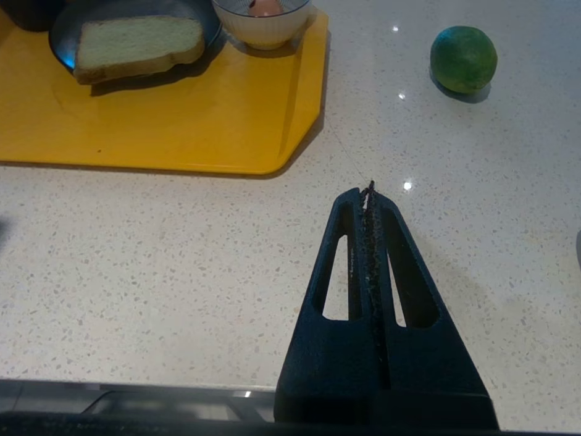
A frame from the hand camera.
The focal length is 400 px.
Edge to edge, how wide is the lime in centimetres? Approx. 6.9 centimetres.
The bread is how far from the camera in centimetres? Approx. 43.4 centimetres.
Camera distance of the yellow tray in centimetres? Approx. 42.2 centimetres.
